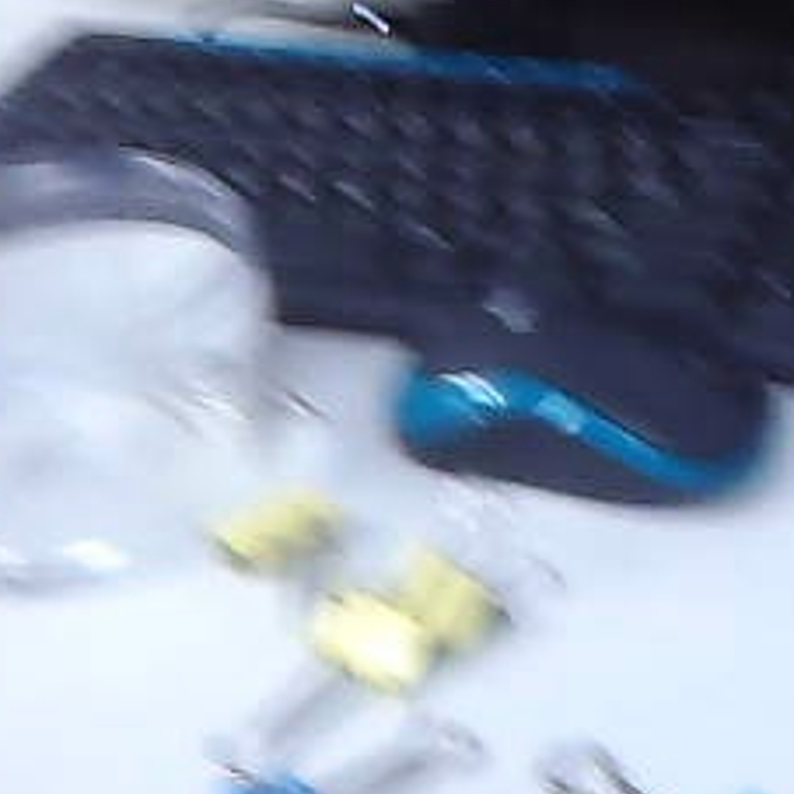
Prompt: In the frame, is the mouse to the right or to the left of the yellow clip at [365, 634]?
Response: Right.

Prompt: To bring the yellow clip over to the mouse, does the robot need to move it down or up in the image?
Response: Up.

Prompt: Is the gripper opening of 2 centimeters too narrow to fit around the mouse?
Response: Yes.

